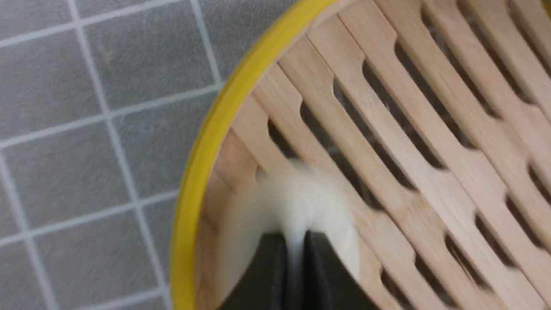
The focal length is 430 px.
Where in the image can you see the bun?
[300,200]

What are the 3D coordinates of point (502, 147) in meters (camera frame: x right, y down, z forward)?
(0.087, -0.003, 0.166)

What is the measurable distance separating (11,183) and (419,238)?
0.175 m

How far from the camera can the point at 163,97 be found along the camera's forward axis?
193 millimetres

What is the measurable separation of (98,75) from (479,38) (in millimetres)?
158

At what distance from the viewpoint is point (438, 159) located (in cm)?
16.8

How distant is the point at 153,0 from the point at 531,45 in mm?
155

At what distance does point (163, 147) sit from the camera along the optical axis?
0.194 metres

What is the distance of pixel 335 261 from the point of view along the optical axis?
9.8 centimetres

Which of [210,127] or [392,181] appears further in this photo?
[392,181]

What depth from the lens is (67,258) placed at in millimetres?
194

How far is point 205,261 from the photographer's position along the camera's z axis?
0.474ft

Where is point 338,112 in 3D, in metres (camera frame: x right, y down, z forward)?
(0.024, -0.016, 0.162)

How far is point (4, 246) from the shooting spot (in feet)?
0.628

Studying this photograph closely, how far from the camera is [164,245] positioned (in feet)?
0.643

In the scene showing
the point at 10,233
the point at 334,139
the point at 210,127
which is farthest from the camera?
the point at 10,233

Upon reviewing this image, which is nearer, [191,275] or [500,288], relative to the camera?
[191,275]

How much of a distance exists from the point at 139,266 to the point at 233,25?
0.384ft
